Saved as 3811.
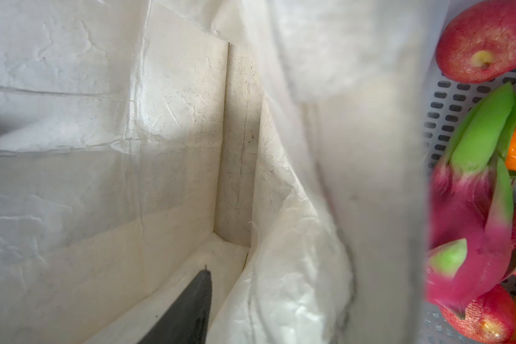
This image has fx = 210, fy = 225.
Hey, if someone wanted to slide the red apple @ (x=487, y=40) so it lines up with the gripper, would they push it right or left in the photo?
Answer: left
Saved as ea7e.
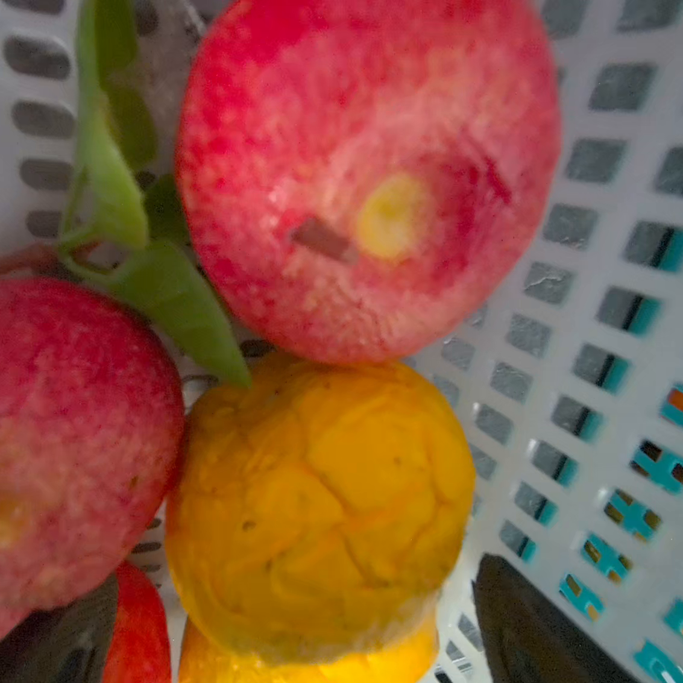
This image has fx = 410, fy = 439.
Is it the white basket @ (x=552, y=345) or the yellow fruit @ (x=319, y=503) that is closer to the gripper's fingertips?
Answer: the yellow fruit
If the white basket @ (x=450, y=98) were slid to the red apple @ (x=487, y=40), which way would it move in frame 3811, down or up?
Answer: up
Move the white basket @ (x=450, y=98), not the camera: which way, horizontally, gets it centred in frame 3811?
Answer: left
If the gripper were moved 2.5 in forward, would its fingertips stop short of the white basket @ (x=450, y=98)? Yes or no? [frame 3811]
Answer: yes
